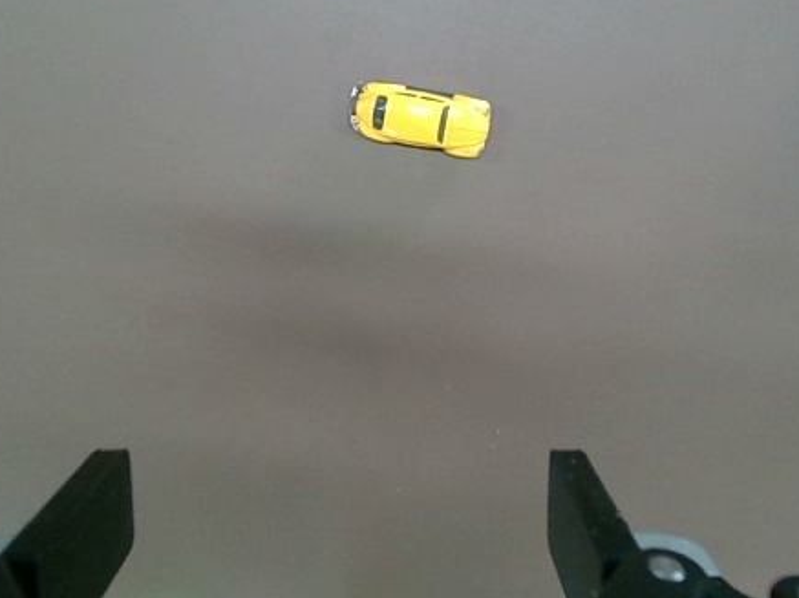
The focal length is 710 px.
Q1. Judging by the image, how wide do you think the yellow beetle car at (388, 114) is, in mm?
A1. about 43 millimeters

Q2. What's the physical length of the yellow beetle car at (388, 114), in mm?
A2. about 112 millimeters

Q3. Estimate depth: the yellow beetle car at (388, 114). I need it in mm.
A3. about 549 millimeters

